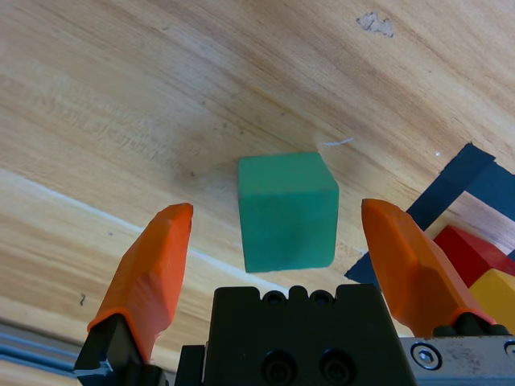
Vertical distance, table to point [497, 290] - 2.0 in.
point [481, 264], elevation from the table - 1.2 in.
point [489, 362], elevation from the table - 4.3 in.
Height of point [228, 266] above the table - 0.0 in.
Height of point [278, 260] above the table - 1.6 in.
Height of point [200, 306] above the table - 0.0 in.
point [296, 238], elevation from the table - 1.6 in.
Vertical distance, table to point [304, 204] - 1.6 in.
